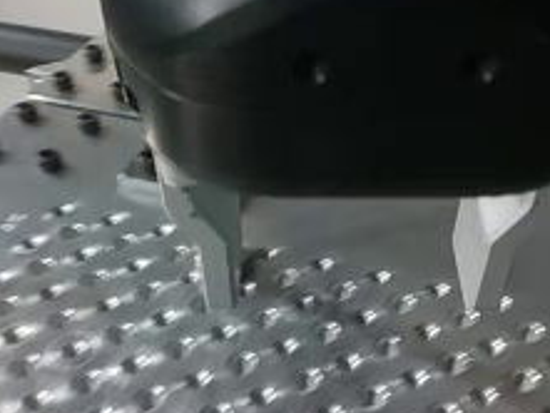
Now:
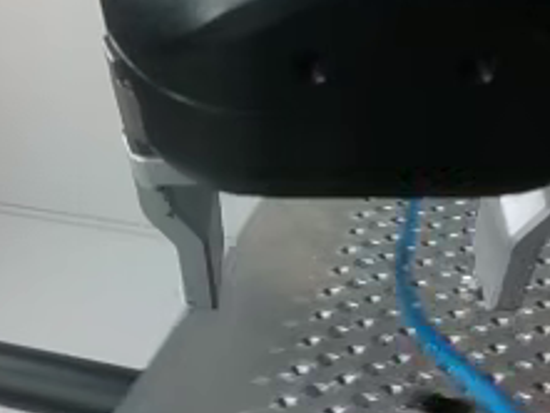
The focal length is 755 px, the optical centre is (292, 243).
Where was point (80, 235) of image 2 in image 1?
hidden
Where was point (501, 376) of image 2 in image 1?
hidden
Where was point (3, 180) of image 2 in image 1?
hidden
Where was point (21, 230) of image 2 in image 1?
hidden
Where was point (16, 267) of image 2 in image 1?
hidden
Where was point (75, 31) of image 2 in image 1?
out of view
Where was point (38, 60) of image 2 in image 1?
out of view
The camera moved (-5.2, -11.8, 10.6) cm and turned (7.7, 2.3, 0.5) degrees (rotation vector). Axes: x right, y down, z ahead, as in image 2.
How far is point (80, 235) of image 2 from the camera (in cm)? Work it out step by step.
Same point in image 1: hidden, so can't triangulate
Estimated depth ~ 173.4 cm
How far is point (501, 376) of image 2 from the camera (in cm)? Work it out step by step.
Same point in image 1: hidden, so can't triangulate
Estimated depth ~ 32.1 cm
